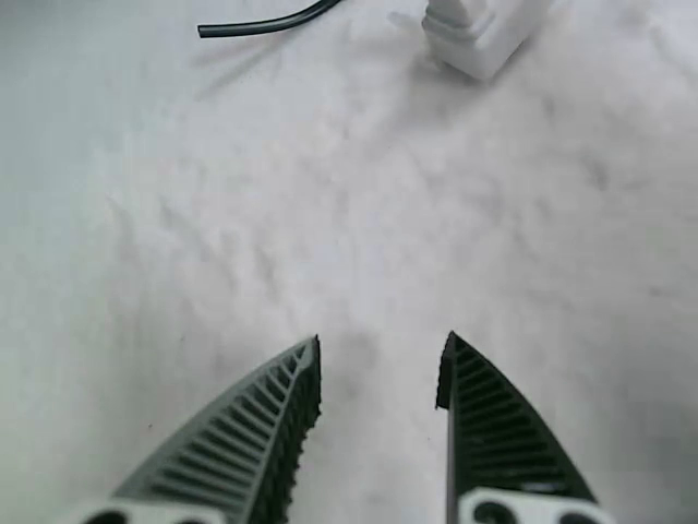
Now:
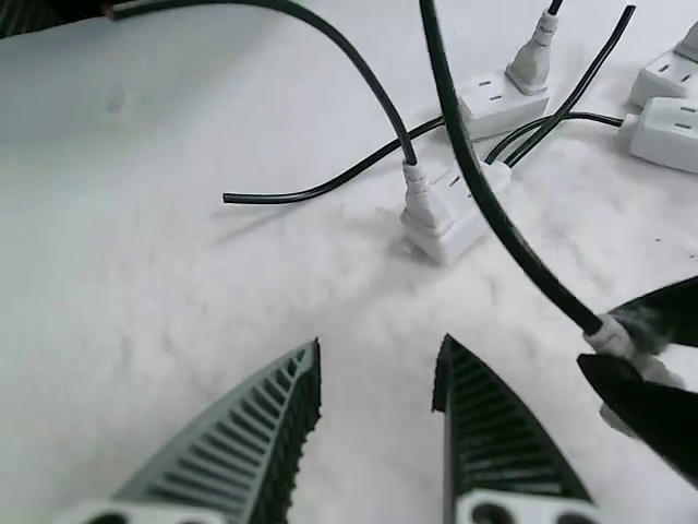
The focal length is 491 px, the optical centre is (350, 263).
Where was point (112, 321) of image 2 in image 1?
[105, 199]
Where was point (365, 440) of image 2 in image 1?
[399, 301]
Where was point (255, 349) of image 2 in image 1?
[264, 213]
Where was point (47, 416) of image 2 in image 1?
[57, 307]
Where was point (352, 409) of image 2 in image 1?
[382, 269]
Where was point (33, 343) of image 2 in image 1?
[28, 232]
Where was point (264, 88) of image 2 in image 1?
out of view
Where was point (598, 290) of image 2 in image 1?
[689, 88]
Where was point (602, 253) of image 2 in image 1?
[694, 39]
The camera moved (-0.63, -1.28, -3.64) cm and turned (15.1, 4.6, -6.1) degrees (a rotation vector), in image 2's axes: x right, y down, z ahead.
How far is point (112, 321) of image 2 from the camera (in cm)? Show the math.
Match in image 1: (105, 199)
Lens distortion: small
With the camera's turn undone = (105, 199) rotated by (-15.1, -4.6, 6.1) degrees = (57, 300)
Parallax in x = 57 - 112 = -55 px
Pixels from centre = 57 - 350 = -293 px
Depth = (focal length * move right - pixels from centre * move ahead) / parallax = (491 * (-0.63) - (-293) * (-3.64)) / (-55) = (-309.33 - 1066.52) / (-55) = -1375.85 / (-55) = 25.0 cm
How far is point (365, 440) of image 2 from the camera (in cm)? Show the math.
Match in image 1: (399, 301)
Lens distortion: small
With the camera's turn undone = (399, 301) rotated by (-15.1, -4.6, 6.1) degrees = (349, 440)
Parallax in x = 349 - 365 = -16 px
Pixels from centre = 349 - 350 = -1 px
Depth = (focal length * move right - pixels from centre * move ahead) / parallax = (491 * (-0.63) - (-1) * (-3.64)) / (-16) = (-309.33 - 3.64) / (-16) = -312.97 / (-16) = 19.6 cm
